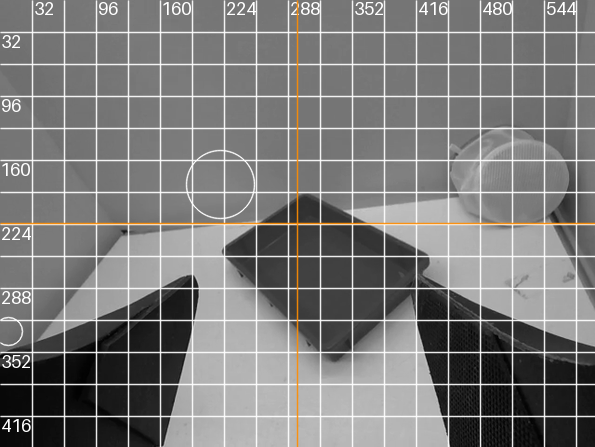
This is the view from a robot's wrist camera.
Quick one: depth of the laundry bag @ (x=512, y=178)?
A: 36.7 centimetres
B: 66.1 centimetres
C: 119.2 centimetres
B: 66.1 centimetres

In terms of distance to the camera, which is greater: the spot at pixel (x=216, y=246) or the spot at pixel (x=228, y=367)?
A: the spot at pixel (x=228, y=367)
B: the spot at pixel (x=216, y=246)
B: the spot at pixel (x=216, y=246)

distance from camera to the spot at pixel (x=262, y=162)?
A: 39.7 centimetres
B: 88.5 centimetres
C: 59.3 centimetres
B: 88.5 centimetres

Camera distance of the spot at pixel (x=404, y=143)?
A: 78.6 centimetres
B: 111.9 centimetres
A: 78.6 centimetres

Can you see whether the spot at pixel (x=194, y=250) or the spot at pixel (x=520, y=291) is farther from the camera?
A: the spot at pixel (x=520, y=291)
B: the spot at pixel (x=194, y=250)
B: the spot at pixel (x=194, y=250)

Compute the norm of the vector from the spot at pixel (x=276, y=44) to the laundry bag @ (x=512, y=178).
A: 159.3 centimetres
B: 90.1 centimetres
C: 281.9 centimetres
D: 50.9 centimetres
D: 50.9 centimetres

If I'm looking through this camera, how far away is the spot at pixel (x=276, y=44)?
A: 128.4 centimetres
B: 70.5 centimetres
B: 70.5 centimetres

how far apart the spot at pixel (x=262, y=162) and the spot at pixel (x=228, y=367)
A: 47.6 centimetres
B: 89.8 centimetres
A: 47.6 centimetres

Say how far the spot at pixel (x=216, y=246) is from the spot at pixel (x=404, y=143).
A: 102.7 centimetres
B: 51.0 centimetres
B: 51.0 centimetres

